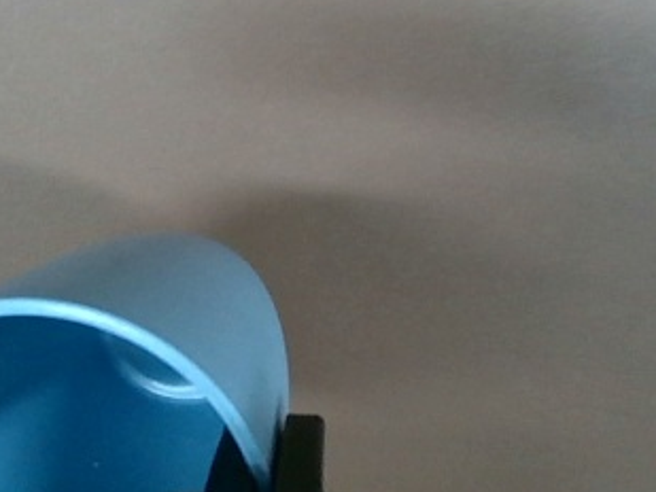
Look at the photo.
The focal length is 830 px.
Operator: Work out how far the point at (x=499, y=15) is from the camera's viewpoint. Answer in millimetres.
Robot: 264 millimetres
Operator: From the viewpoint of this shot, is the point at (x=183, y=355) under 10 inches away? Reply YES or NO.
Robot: YES
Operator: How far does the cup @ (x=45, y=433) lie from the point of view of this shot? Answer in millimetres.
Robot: 200 millimetres
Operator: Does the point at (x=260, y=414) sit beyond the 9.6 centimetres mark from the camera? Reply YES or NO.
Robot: YES
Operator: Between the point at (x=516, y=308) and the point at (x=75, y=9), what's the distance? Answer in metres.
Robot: 0.182 metres
